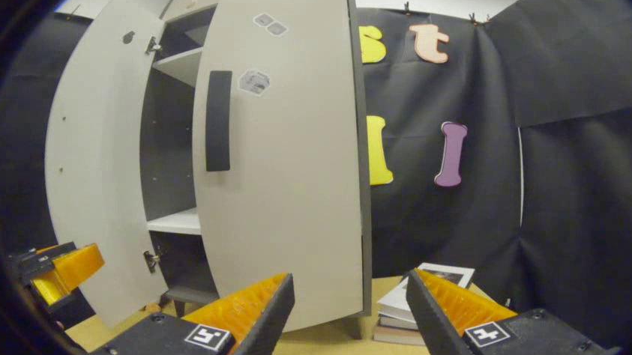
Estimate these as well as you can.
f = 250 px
Input: What is the direct line distance between the surface at (x=222, y=292) and the surface at (x=333, y=225)? No need to be exact.
Output: 222 mm
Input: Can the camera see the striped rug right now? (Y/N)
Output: N
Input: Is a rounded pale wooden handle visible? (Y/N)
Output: N
Input: Please report the distance between the lens and the black bar handle. No need to be exact.
Output: 307 mm
